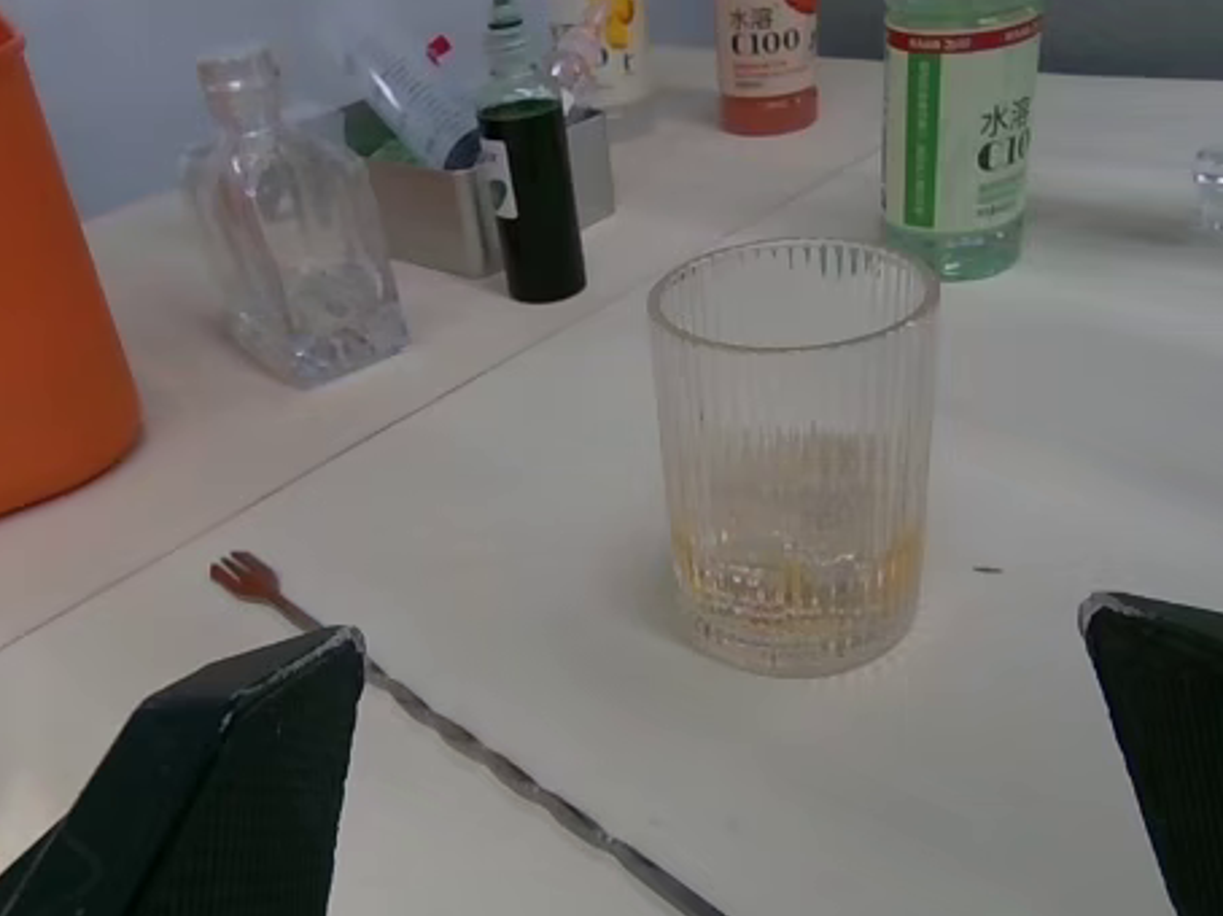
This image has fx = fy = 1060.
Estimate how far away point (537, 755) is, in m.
0.265
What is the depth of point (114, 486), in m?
0.401
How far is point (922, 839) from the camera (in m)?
0.229
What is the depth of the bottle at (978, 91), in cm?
41.4
